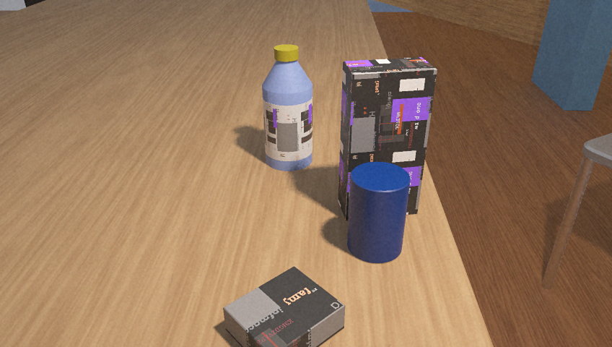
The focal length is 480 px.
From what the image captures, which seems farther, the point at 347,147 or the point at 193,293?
the point at 347,147

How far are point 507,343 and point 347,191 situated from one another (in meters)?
0.94

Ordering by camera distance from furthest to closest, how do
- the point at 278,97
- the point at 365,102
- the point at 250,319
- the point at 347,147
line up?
1. the point at 278,97
2. the point at 347,147
3. the point at 365,102
4. the point at 250,319

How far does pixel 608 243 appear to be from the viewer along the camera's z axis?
1.56m

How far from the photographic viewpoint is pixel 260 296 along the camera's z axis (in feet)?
1.30

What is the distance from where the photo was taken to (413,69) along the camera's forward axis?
1.506 ft

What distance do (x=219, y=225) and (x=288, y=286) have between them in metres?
0.15

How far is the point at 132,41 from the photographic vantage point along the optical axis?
3.964 feet

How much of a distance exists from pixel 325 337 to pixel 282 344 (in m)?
0.05

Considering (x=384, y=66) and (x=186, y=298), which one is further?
(x=384, y=66)

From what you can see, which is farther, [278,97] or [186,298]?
[278,97]

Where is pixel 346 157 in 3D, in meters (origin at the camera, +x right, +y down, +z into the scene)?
(0.043, -0.017, 0.502)

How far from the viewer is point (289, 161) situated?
62.5cm

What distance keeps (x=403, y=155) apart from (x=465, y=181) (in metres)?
1.51

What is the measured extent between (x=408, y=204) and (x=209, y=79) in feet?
1.85

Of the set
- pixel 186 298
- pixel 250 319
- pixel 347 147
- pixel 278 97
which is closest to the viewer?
pixel 250 319

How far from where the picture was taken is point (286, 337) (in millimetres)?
359

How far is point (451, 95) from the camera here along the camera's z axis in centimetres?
274.2

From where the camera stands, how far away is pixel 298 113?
0.59 m

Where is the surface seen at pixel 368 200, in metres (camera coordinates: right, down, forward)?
(0.057, 0.025, 0.437)

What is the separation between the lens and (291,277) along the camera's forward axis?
416mm

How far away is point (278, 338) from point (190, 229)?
0.20 metres

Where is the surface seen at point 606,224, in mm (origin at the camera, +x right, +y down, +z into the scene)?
(1047, 177, 1655)
